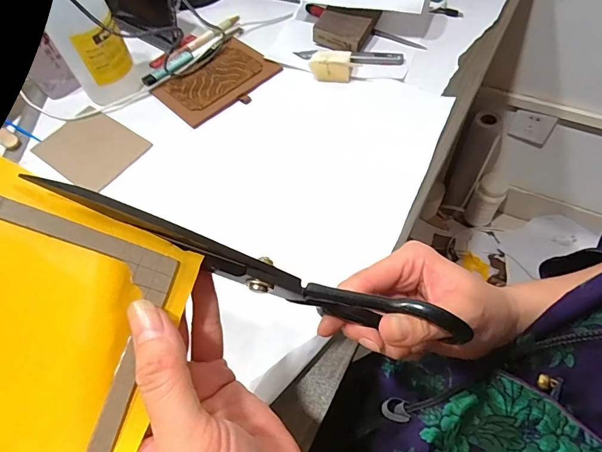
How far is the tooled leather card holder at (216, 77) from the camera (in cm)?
56.1
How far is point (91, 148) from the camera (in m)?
0.512
